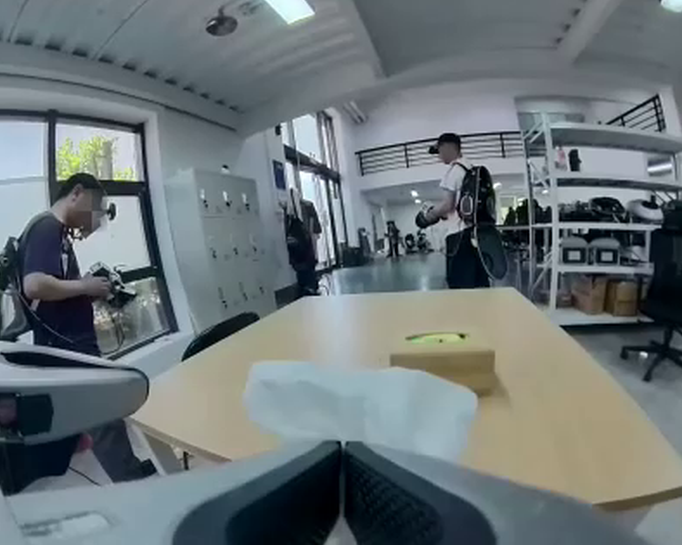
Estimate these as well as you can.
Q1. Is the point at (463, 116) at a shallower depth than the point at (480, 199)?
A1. nope

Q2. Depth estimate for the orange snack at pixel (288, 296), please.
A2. I'd need a view that shows the orange snack, and this one doesn't.

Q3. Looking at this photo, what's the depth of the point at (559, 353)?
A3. 1.4 feet

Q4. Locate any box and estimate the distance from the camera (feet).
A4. (442, 357), 1.1 feet

